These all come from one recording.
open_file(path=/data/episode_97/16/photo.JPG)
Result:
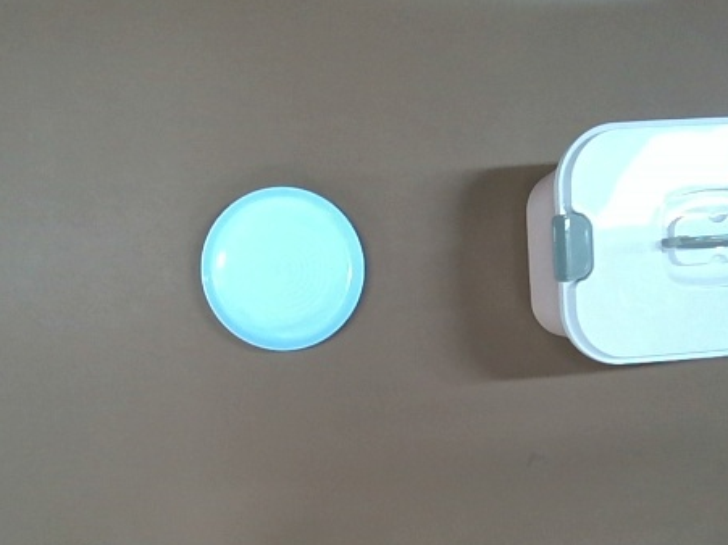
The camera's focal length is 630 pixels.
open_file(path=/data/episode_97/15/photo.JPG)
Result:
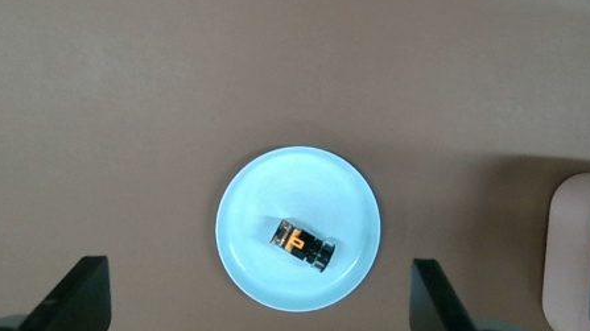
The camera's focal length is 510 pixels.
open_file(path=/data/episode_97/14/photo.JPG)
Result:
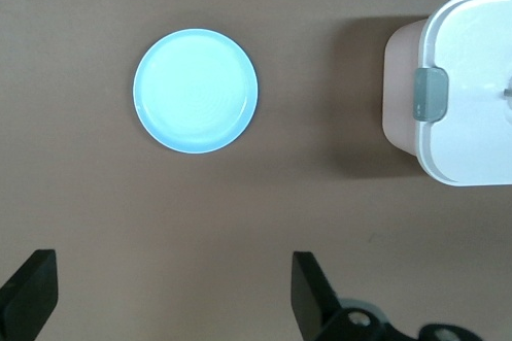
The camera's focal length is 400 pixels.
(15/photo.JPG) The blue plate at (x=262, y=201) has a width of 7 in.
